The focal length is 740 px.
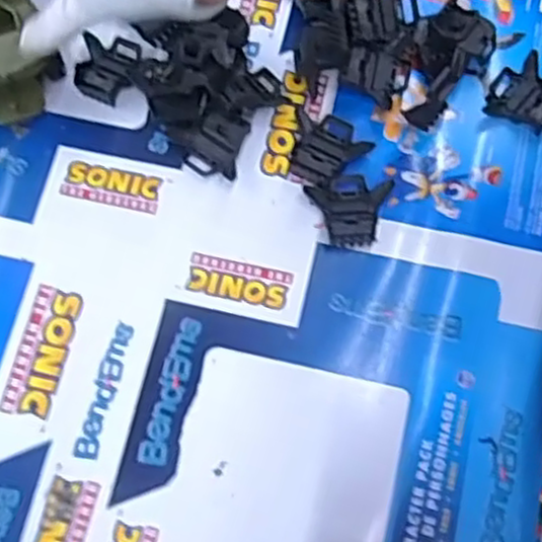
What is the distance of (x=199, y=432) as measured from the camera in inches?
21.37

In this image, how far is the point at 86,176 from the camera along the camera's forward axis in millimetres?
593

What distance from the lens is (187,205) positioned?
1.909 feet

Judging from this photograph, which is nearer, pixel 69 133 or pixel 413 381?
pixel 413 381

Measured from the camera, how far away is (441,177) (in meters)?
0.574

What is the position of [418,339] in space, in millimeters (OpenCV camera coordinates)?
(110, 51, 545)

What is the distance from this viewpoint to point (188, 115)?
0.590m

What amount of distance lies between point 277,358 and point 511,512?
19.7 centimetres

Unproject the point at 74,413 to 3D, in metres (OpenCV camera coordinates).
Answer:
(-0.143, 0.104, 0.553)

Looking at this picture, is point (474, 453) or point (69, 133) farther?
point (69, 133)

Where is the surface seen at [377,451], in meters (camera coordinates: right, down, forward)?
(0.077, 0.129, 0.533)

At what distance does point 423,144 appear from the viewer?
1.908 feet

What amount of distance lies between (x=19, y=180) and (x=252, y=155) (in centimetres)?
18.7

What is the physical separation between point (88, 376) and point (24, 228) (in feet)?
0.422

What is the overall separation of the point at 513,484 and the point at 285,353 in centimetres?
18.7

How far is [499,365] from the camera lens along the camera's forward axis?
0.539 m

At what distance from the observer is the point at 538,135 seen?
574 millimetres

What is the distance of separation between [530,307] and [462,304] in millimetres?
51

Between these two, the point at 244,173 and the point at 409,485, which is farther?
the point at 244,173

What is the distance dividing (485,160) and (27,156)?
1.204 feet

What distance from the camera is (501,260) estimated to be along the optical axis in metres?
0.555
